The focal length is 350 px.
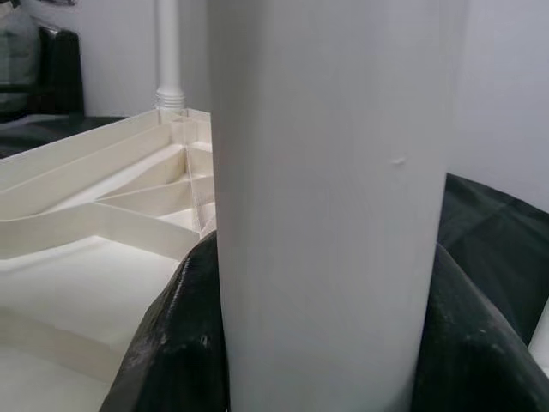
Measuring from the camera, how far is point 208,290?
0.061 m

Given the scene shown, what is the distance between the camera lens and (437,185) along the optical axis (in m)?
0.058

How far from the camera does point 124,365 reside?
5.6 cm

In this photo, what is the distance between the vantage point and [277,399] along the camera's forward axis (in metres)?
0.059

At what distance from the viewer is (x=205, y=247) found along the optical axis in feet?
0.236

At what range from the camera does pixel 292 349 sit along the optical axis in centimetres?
5.6

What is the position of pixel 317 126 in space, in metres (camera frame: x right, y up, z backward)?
(0.007, 0.011, -0.052)

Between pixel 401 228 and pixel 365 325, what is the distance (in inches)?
0.65

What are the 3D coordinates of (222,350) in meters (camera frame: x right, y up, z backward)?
(-0.009, -0.025, -0.059)

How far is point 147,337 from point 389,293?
0.040 m

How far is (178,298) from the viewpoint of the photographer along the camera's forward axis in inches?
2.38

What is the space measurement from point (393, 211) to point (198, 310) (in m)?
0.036

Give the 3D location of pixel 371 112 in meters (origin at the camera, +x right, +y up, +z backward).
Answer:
(0.015, 0.013, -0.052)

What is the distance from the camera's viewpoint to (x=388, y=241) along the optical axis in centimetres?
5.4

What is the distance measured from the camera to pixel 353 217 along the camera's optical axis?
53 millimetres

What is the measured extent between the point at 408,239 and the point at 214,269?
35 millimetres
